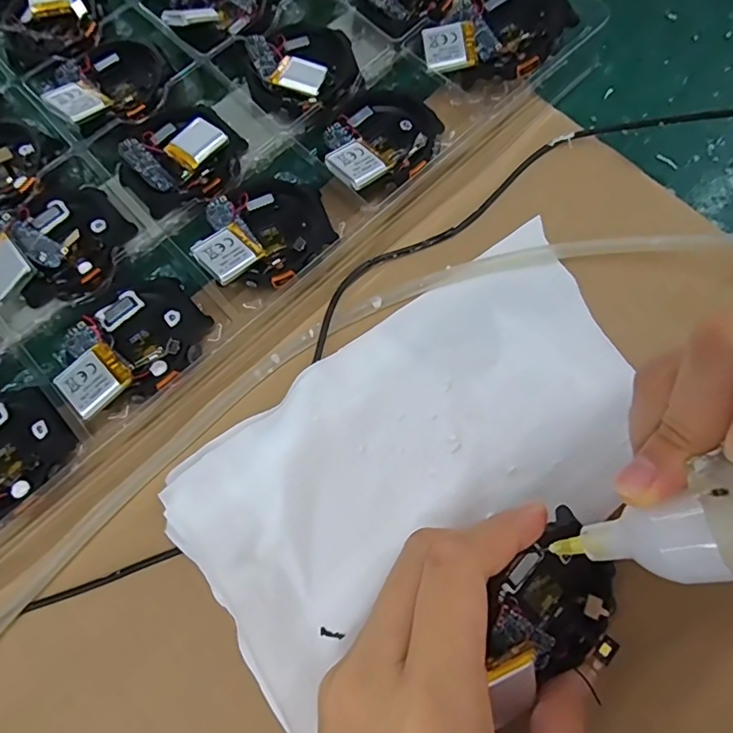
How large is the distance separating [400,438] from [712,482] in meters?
0.11

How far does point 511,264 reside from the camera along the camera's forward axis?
0.721 feet

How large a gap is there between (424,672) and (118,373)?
14.7 centimetres

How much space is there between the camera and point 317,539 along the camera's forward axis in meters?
0.19

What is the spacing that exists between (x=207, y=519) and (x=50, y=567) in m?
0.07

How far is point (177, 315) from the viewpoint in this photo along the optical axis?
21.3 cm

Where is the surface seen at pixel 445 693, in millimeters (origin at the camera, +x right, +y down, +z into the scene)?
(19, 77, 120)

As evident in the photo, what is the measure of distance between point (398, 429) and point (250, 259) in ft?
0.30

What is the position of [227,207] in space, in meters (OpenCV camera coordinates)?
(-0.059, -0.068, 0.217)

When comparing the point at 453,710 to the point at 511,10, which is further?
the point at 511,10

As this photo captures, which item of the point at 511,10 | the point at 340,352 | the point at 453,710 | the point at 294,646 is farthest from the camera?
the point at 511,10

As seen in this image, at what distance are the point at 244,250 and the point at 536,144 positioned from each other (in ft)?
0.48

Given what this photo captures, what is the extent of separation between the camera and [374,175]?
0.21m

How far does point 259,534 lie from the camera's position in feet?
0.61

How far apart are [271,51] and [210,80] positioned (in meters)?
0.03

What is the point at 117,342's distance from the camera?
210 millimetres

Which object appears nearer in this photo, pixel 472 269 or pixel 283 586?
pixel 283 586

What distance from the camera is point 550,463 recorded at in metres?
0.20

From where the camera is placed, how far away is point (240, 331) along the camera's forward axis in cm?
21.3

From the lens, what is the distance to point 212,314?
0.702ft

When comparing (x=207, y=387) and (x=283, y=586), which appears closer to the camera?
(x=283, y=586)

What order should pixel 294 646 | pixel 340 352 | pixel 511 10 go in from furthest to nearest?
pixel 511 10, pixel 340 352, pixel 294 646

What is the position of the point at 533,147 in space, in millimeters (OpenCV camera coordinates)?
(79, -104, 241)
